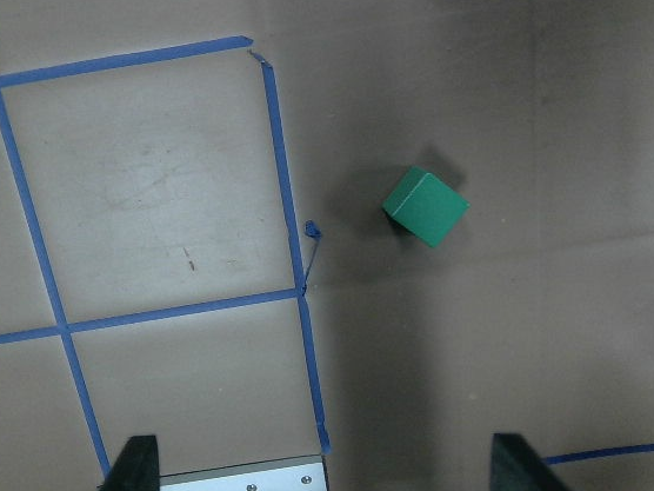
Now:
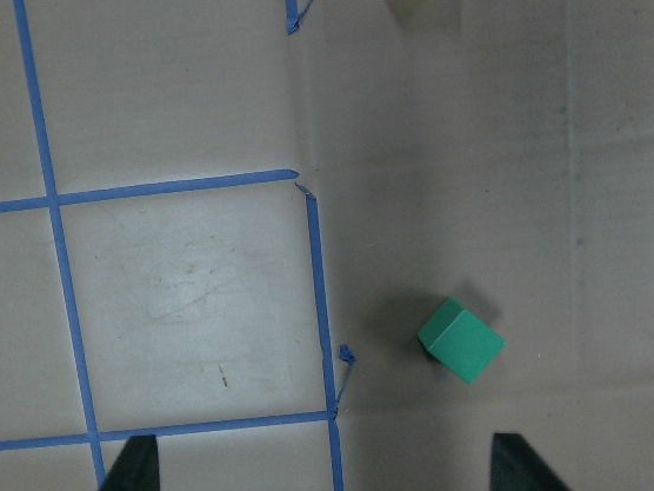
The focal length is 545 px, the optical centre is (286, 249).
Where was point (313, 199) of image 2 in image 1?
[269, 68]
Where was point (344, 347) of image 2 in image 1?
[309, 223]
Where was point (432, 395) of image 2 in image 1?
[399, 266]
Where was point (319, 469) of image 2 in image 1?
[291, 345]
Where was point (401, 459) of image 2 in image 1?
[371, 331]
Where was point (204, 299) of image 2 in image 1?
[163, 181]
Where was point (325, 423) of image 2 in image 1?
[294, 300]
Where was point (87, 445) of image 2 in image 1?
[58, 338]
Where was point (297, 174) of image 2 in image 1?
[250, 41]
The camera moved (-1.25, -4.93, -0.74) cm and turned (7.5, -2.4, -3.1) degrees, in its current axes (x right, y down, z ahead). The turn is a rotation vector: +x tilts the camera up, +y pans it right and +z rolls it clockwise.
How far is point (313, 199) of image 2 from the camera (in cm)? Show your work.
Match in image 1: (269, 68)
Lens distortion: small
With the camera's turn undone = (269, 68) rotated by (-7.5, 2.4, 3.1) degrees = (300, 144)
Parallax in y = 144 − 199 = -55 px
Pixels from centre = 144 − 249 = -105 px
Depth = (focal length × move down − pixels from centre × move ahead) ÷ parallax = (545 × (-4.93) − (-105) × (-0.74)) ÷ (-55) = (-2686.85 − 77.7) ÷ (-55) = -2764.55 ÷ (-55) = 50.3 cm
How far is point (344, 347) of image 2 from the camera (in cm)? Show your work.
Match in image 1: (309, 223)
Lens distortion: small
With the camera's turn undone = (309, 223) rotated by (-7.5, 2.4, 3.1) degrees = (331, 296)
Parallax in y = 296 − 347 = -51 px
Pixels from centre = 296 − 249 = 47 px
Depth = (focal length × move down − pixels from centre × move ahead) ÷ parallax = (545 × (-4.93) − 47 × (-0.74)) ÷ (-51) = (-2686.85 − (-34.78)) ÷ (-51) = -2652.07 ÷ (-51) = 52.0 cm
